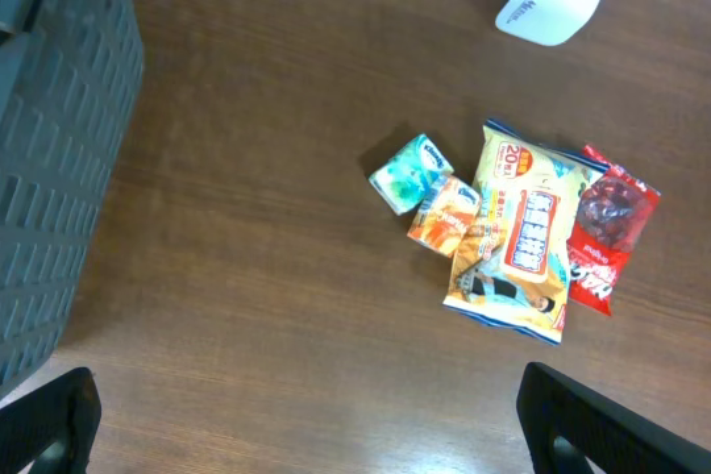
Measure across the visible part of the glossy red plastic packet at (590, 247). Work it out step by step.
Actual size ≈ 16.0 cm
Opposite edges: (570, 296), (624, 169)
Apparent size = √((624 - 570)² + (296 - 169)²) = 138 px
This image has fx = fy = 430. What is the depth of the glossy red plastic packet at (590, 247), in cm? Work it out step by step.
Distance from the camera = focal length × actual size / apparent size = 430 × 16.0 / 138 = 49.9 cm
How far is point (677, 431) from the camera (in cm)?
50.2
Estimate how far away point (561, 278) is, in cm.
43.4
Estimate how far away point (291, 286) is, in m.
0.452
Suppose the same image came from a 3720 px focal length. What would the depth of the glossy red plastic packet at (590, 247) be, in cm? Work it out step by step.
Distance from the camera = focal length × actual size / apparent size = 3720 × 16.0 / 138 = 431.3 cm
